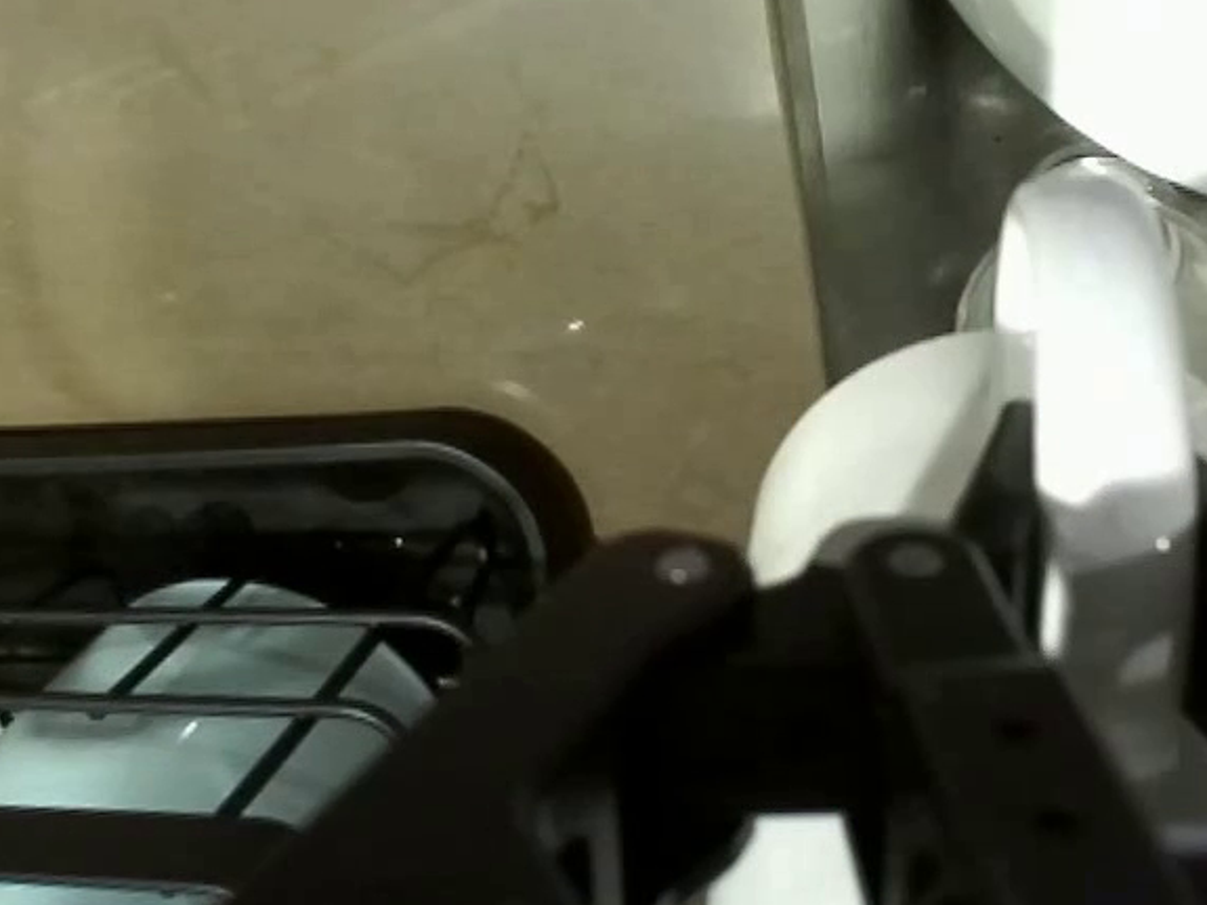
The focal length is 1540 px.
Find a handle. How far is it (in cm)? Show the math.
Pixel: (1086, 259)
Edges: (1062, 166), (1148, 777)
Apparent size = √((1148 - 1062)² + (777 - 166)²) = 617 px
Real size ≈ 6.4 cm
Depth = focal length × real size / apparent size = 1540 × 6.4 / 617 = 16.0 cm
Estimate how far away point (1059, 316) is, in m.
0.152
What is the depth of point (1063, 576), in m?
0.141
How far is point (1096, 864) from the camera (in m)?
0.082
